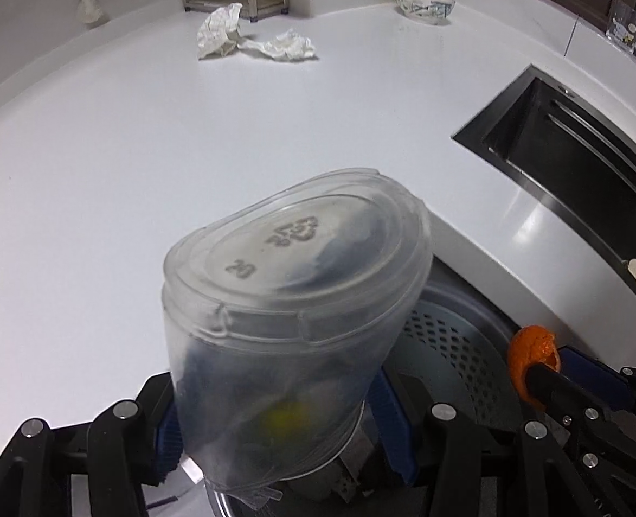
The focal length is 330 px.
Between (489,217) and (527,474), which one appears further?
(489,217)

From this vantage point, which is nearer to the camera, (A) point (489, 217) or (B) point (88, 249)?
(B) point (88, 249)

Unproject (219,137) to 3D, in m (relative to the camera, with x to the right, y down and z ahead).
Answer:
(-0.078, -0.098, 0.247)

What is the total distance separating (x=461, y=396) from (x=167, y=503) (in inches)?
31.53

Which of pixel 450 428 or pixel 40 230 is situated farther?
pixel 40 230

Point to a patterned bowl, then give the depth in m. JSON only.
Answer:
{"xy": [426, 5], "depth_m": 0.436}

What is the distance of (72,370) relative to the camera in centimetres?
13.9

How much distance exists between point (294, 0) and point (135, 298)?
1.747ft

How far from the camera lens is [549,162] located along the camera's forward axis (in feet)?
1.649

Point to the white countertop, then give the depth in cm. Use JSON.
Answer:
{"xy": [68, 170], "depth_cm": 22.4}

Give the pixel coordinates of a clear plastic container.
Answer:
[290, 322]

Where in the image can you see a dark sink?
[572, 154]

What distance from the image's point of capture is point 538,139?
494 mm

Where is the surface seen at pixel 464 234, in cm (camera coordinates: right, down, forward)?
(9.9, -1.6, 20.9)

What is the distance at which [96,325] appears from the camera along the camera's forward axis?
0.155 metres

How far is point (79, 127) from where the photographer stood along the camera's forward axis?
26.0 centimetres

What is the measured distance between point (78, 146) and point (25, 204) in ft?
0.252

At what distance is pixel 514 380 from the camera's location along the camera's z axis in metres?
0.147

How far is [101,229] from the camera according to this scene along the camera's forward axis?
7.54 inches

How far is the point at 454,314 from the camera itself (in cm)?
26.2

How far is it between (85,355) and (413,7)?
0.664m

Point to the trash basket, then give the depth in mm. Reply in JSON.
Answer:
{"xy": [448, 333], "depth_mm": 284}
